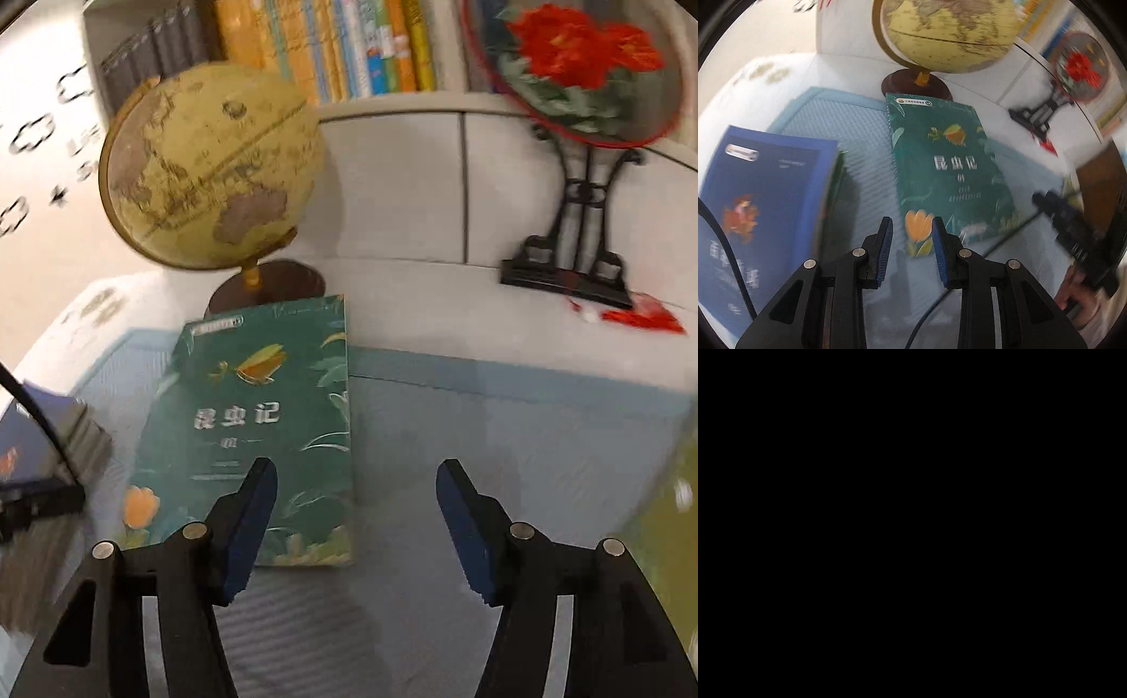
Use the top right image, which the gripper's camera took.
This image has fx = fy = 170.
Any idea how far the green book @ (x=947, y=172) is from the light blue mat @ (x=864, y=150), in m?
Looks like 0.103 m.
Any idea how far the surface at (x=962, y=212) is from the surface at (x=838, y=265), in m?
Looks like 0.150 m.
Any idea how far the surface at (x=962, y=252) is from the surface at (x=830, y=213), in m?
Looks like 0.129 m.
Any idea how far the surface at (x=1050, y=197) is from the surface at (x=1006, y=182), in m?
Looks like 0.095 m.
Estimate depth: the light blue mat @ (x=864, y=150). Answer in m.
The camera is 0.191 m from the light blue mat @ (x=864, y=150).
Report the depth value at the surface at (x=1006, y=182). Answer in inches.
9.1 in, roughly.
